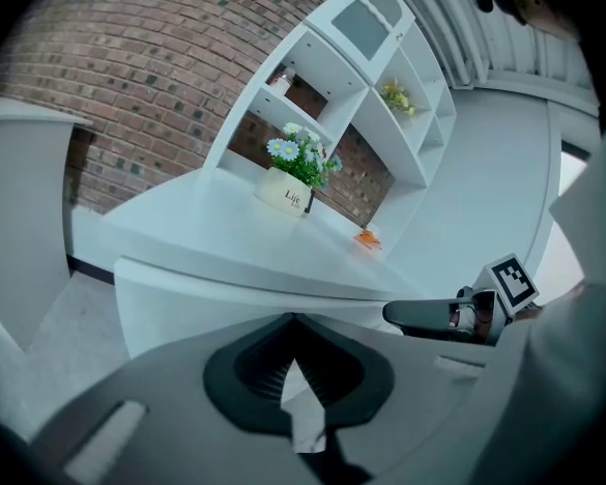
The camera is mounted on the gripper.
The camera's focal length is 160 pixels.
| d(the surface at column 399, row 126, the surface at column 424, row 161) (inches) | 19 |
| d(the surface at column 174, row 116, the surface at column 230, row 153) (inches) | 11 |
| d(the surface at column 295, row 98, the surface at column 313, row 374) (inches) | 34 |
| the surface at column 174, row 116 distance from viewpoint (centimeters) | 39 |
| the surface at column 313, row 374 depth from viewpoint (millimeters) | 83 |
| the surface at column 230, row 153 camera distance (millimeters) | 505 |
